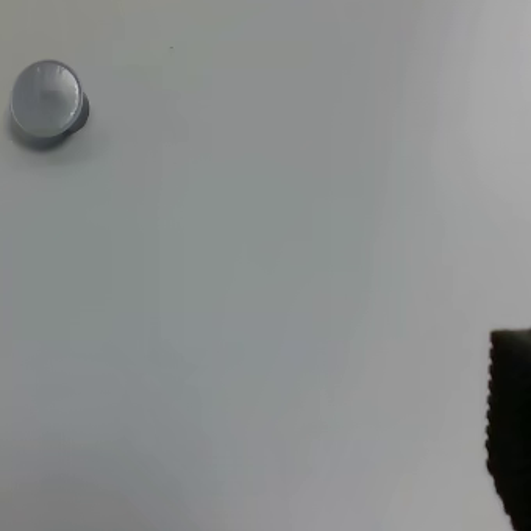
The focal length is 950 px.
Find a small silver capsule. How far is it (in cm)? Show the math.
Pixel: (49, 100)
Opposite edges: (10, 104), (88, 104)
Size in pixels = 88 - 10 = 78 px
Physical size ≈ 3.4 cm
Depth = focal length · physical size / size in pixels = 950 · 3.4 / 78 = 41.4 cm
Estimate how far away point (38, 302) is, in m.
0.39
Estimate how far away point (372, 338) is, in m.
0.37
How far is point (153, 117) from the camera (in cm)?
44.9
